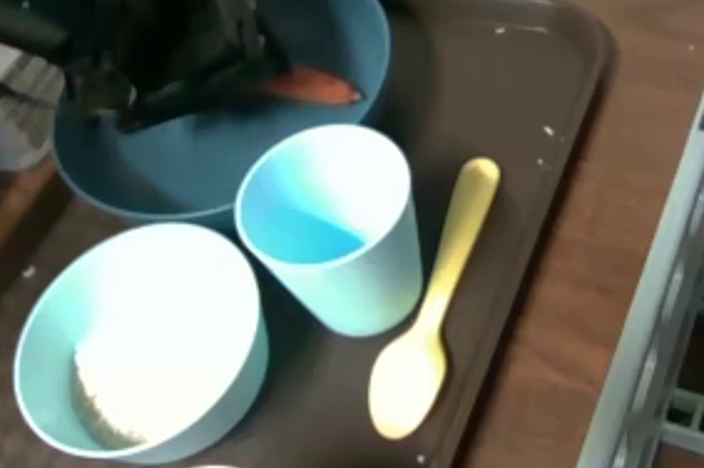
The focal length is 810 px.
Is the breadth of the light blue cup at <327, 230> smaller than 5 centimeters? True or false? -> False.
Identify the one closer to the camera: the spoon at <411, 367> or the brown tray. -> The spoon.
